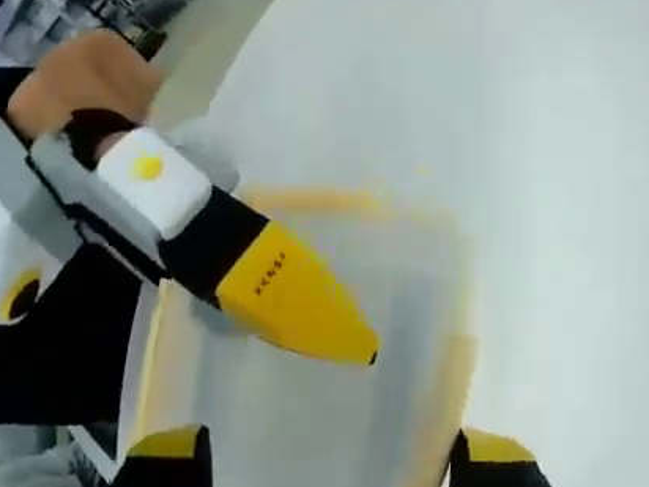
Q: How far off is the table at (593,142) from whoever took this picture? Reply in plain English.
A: The table at (593,142) is at a depth of 0.165 m.
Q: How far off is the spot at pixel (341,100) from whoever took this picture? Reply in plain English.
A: The spot at pixel (341,100) is at a depth of 0.263 m.
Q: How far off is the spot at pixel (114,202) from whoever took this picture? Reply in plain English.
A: The spot at pixel (114,202) is at a depth of 0.078 m.
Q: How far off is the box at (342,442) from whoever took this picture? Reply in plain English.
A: The box at (342,442) is at a depth of 0.168 m.
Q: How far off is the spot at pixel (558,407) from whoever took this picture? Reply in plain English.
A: The spot at pixel (558,407) is at a depth of 0.127 m.
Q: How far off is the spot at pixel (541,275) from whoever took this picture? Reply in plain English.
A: The spot at pixel (541,275) is at a depth of 0.157 m.
